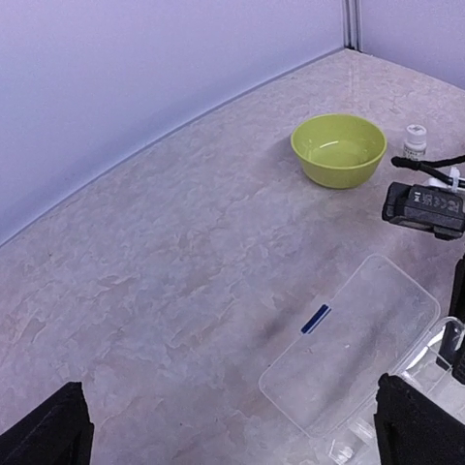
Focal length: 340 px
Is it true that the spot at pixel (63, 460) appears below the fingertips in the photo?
yes

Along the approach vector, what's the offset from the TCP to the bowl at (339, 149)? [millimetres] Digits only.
352

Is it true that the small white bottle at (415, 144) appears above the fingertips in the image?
yes

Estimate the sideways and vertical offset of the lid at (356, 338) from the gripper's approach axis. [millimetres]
111 right, then 114 down

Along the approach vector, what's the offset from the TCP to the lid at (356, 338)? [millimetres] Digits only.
141

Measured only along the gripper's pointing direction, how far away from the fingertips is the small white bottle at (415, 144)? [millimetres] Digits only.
309

